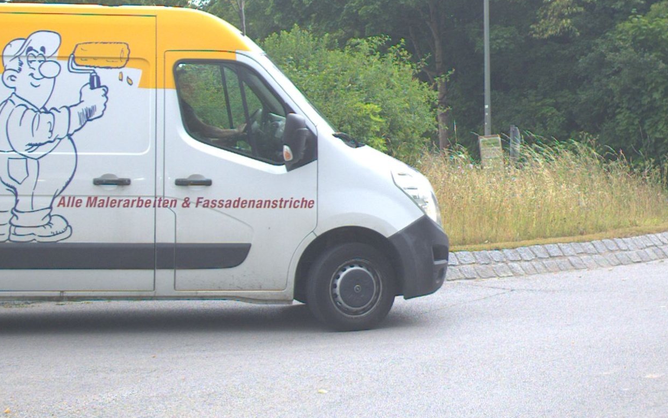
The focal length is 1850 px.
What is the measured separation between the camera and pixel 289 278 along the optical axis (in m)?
13.6

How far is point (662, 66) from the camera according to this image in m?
43.9

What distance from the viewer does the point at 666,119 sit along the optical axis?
43.9m

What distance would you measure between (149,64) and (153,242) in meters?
1.28

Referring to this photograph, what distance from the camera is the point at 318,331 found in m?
13.6

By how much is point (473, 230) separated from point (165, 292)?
602cm

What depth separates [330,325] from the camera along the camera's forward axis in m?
13.6

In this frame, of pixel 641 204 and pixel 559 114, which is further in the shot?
pixel 559 114

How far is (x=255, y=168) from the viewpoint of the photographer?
13527mm

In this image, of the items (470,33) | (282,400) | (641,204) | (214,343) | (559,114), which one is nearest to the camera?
(282,400)

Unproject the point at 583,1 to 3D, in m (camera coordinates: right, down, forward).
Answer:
(6.18, -5.10, 45.72)

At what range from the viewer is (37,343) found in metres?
13.3

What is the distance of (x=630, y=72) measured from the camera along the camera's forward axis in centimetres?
4510

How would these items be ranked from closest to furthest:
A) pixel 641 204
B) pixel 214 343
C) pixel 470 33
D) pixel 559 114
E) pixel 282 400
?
pixel 282 400 < pixel 214 343 < pixel 641 204 < pixel 559 114 < pixel 470 33

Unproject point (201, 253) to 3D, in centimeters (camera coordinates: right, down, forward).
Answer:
(-96, 32, 1347)

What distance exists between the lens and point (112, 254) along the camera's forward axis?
1342 cm

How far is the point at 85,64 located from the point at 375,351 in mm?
2968

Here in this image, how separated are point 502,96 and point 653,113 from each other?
8926 millimetres

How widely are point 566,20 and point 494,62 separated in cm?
538

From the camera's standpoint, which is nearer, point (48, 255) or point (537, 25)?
point (48, 255)

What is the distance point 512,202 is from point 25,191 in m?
8.02

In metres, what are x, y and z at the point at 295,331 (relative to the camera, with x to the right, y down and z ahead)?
(-0.29, 0.91, 13.92)

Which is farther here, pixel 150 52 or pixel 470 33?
pixel 470 33
